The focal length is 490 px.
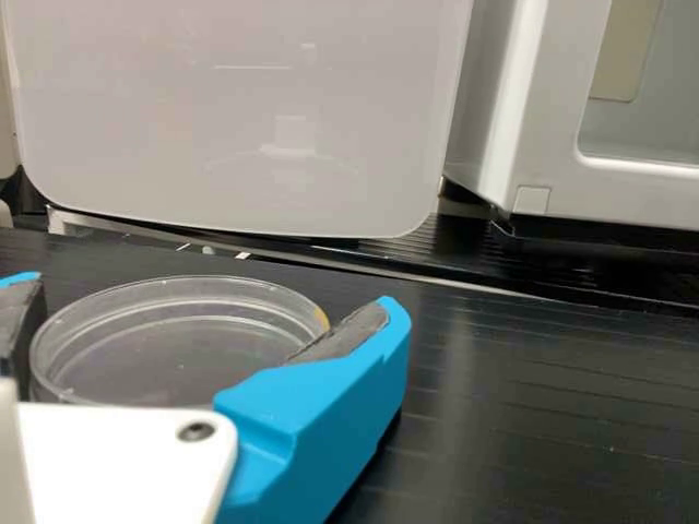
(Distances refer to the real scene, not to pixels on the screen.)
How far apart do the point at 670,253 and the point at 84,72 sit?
0.38m

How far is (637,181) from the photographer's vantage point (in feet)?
0.94

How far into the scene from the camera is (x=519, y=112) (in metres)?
0.28

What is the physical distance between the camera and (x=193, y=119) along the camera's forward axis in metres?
0.32

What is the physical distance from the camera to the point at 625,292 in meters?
0.30

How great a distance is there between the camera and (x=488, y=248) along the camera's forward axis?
0.35m

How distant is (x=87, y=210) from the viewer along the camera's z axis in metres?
0.35

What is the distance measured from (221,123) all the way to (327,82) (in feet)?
0.24

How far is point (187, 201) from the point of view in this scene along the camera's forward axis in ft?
1.12

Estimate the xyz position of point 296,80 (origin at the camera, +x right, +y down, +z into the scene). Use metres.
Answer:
(-0.032, -0.111, 0.302)

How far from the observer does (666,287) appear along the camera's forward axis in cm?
30.4

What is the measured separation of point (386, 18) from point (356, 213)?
0.384 ft

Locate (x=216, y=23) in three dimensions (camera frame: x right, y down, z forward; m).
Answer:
(-0.079, -0.143, 0.297)

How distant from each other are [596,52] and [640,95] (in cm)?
32.7

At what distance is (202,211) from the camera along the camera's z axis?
0.34 m

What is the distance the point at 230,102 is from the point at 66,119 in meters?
0.12

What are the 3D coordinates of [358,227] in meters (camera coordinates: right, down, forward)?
(0.006, -0.023, 0.330)

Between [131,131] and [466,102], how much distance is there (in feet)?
0.76
